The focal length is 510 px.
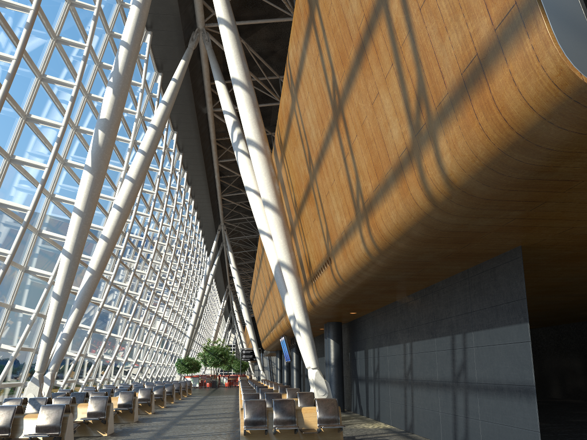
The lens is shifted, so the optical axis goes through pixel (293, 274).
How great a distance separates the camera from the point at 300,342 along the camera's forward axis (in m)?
15.2

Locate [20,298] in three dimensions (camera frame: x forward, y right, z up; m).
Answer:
(14.60, -7.89, -0.68)

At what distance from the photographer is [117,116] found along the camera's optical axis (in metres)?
13.2

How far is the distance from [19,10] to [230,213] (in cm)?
4021

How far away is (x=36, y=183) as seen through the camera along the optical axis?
13.6m

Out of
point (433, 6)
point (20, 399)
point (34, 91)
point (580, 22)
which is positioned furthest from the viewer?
point (34, 91)

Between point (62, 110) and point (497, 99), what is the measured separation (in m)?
13.3

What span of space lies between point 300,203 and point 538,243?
21.1 feet

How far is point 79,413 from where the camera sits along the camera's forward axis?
458 inches

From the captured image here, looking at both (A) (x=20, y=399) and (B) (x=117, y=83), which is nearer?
(A) (x=20, y=399)

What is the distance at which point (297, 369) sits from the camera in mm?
28967

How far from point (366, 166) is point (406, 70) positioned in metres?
1.97

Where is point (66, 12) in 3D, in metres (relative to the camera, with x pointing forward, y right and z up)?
(12.93, -5.80, 6.72)

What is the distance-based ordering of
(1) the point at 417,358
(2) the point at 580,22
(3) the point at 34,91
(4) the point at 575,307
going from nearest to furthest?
(2) the point at 580,22 → (1) the point at 417,358 → (3) the point at 34,91 → (4) the point at 575,307

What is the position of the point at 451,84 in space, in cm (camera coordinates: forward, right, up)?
(448, 140, 169)

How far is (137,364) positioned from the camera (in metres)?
33.8

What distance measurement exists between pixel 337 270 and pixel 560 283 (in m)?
4.41

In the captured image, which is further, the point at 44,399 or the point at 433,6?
the point at 44,399

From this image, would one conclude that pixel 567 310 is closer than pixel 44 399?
No

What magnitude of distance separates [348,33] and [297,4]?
99.5 inches

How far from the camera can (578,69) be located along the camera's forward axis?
10.5ft

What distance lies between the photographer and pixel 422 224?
243 inches

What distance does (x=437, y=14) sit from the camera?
14.5 ft
